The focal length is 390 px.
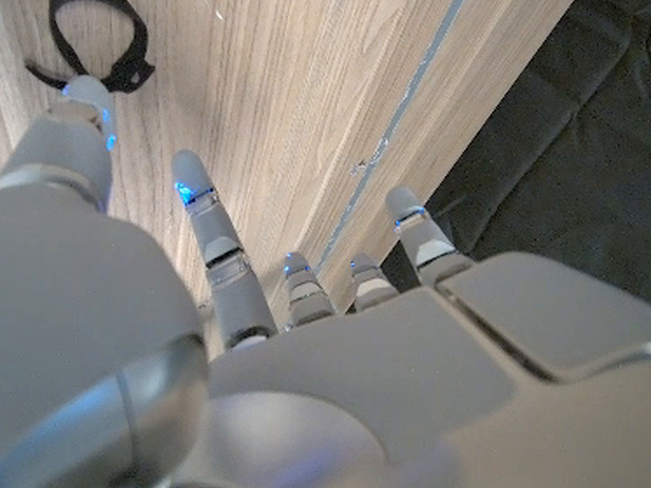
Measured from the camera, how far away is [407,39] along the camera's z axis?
1.146 feet

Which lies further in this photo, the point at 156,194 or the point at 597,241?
the point at 597,241

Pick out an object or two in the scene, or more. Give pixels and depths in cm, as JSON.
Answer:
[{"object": "strap", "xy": [96, 46], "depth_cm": 17.3}]

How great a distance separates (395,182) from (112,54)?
445 millimetres

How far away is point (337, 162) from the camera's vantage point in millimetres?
423

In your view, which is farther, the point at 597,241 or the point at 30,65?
the point at 597,241

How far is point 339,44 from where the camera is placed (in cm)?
29.4

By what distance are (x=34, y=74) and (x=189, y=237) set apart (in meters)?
0.20

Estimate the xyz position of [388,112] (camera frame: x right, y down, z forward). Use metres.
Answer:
(0.061, -0.127, 0.418)

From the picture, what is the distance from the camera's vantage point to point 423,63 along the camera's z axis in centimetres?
39.4

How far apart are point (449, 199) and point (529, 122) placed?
0.601 feet

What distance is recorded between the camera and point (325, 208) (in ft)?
1.61

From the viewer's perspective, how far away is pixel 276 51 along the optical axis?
0.840ft

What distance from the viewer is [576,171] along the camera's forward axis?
62.3cm

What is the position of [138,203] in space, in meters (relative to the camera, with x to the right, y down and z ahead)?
(-0.139, -0.028, 0.267)

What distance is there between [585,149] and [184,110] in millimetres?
579

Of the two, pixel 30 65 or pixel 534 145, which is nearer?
pixel 30 65

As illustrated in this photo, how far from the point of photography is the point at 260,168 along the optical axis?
0.34 m
